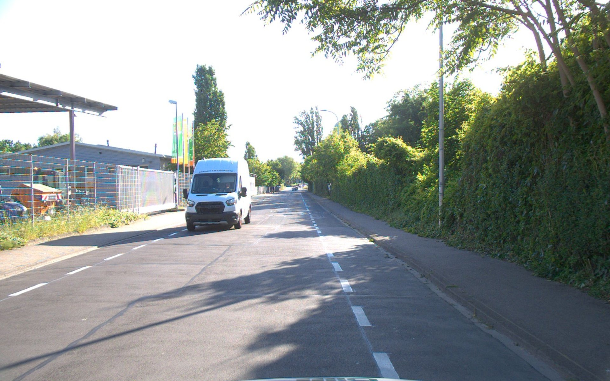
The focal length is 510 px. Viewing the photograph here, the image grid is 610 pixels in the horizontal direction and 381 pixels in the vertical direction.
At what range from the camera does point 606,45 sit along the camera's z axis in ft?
19.8

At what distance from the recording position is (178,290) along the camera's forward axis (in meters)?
8.11

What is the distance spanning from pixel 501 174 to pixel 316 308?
556 cm

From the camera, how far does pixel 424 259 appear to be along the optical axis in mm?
10494

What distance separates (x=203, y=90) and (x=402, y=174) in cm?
3775

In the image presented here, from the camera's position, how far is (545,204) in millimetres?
8543

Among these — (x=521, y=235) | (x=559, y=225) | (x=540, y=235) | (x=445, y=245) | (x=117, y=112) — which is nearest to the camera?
(x=559, y=225)

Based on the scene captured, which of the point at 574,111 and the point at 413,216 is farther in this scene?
the point at 413,216

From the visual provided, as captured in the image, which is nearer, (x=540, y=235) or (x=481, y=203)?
(x=540, y=235)

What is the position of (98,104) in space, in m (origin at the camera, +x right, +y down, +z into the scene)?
(-10.34, -3.88, 25.10)

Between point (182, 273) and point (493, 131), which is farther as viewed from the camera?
point (493, 131)

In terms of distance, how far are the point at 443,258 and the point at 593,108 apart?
4162mm

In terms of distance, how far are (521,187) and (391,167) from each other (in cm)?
1433

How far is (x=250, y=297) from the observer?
24.3 feet

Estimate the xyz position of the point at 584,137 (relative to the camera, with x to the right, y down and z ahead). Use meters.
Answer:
(4.08, -0.70, 7.64)

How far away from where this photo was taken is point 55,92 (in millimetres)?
20441

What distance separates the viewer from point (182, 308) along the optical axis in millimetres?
6707

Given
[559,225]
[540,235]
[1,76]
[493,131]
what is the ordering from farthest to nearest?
[1,76] → [493,131] → [540,235] → [559,225]

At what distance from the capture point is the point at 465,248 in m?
11.6

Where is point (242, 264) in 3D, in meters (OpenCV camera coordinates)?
(-1.39, 1.52, 10.57)

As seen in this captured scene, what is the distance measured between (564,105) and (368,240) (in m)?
8.68

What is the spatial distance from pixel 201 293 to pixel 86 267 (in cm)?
448

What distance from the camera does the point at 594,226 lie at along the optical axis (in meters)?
7.15
